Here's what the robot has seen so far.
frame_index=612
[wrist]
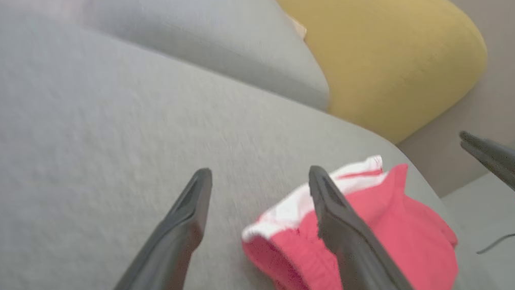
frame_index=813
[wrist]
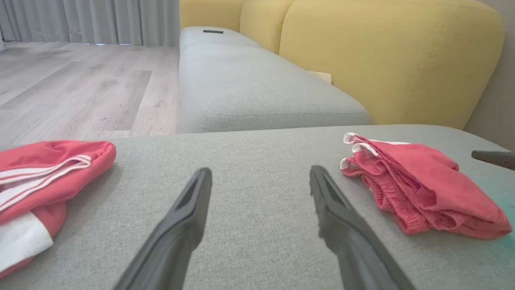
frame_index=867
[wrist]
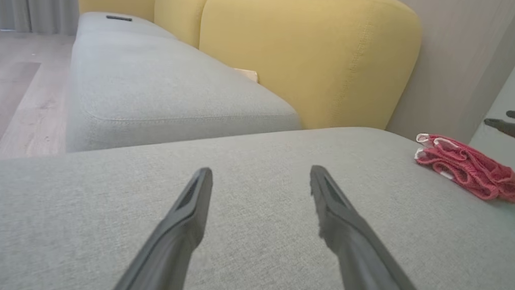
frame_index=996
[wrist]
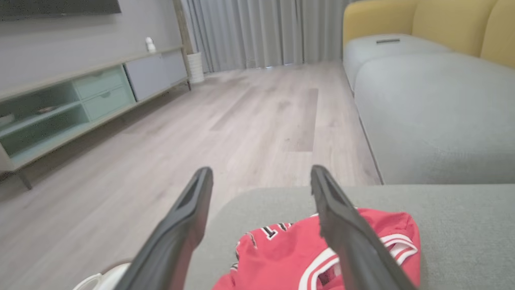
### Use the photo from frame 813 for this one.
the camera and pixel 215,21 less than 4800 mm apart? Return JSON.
{"estimate": true}

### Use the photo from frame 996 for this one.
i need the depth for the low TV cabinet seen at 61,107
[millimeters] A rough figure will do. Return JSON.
{"estimate_mm": 1588}

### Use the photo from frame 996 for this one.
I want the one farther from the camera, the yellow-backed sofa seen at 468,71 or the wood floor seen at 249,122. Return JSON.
{"estimate": "wood floor"}

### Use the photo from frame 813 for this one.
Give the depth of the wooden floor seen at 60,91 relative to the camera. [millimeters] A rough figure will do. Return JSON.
{"estimate_mm": 1625}

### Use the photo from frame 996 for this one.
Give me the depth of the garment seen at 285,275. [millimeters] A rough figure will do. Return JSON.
{"estimate_mm": 221}

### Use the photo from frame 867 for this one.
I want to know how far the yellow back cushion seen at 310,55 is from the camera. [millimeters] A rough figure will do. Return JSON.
{"estimate_mm": 753}

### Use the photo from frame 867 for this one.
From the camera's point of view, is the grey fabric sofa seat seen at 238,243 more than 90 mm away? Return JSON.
{"estimate": true}

